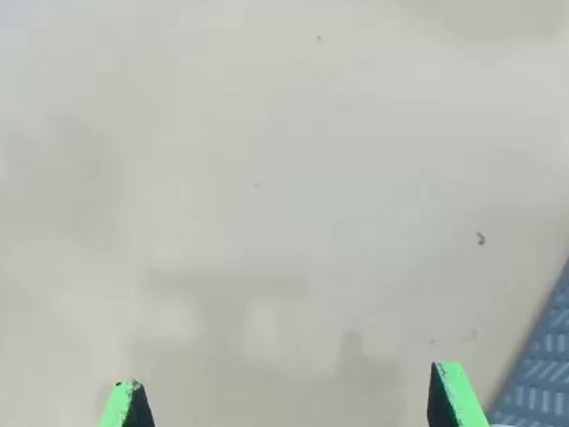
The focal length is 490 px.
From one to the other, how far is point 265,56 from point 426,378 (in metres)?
0.201

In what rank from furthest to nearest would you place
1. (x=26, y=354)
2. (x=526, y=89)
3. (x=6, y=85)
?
(x=526, y=89) > (x=6, y=85) > (x=26, y=354)

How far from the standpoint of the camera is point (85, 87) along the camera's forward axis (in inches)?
10.20

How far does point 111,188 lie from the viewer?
0.250m

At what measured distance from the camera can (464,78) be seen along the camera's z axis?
29.3cm

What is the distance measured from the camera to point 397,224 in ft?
0.876

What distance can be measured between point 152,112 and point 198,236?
0.073 metres

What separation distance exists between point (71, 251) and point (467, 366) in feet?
0.733

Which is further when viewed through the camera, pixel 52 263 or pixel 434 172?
pixel 434 172

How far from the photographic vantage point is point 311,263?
0.841ft

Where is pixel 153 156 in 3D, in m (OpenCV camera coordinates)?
(-0.069, -0.031, 0.256)

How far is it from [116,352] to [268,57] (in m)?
0.180

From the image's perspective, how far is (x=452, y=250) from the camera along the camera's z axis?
26.9 centimetres

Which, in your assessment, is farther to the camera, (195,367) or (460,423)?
(195,367)

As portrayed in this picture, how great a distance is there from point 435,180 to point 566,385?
13.4 cm

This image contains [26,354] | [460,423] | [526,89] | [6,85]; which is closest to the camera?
[460,423]

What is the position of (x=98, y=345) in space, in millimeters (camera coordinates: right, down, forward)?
(-95, 65, 234)

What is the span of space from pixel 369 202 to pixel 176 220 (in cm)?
10.3

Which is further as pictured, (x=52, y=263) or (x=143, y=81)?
(x=143, y=81)

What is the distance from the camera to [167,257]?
0.811 ft

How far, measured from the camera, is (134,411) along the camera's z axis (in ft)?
0.389

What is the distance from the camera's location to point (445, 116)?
0.935ft

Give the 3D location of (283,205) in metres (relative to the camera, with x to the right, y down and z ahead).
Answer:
(-0.001, -0.004, 0.261)
